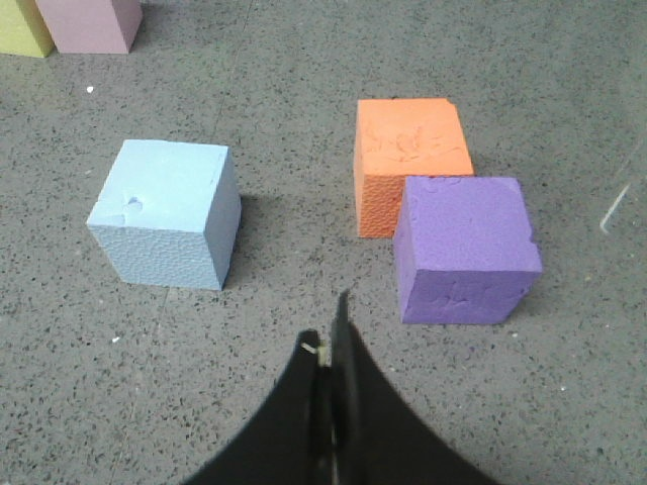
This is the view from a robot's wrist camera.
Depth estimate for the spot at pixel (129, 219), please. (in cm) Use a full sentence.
The spot at pixel (129, 219) lies at roughly 25.3 cm from the camera.
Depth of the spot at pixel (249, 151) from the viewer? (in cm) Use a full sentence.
In this image, the depth of the spot at pixel (249, 151) is roughly 36.5 cm.
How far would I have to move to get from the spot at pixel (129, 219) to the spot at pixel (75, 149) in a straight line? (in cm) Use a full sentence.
The 3D distance between the spot at pixel (129, 219) and the spot at pixel (75, 149) comes to 14.8 cm.
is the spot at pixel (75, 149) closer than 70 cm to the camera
Yes
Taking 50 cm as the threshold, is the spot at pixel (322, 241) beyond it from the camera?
No
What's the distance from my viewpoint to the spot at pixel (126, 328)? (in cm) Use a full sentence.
The z-distance from the camera to the spot at pixel (126, 328) is 28.1 cm.
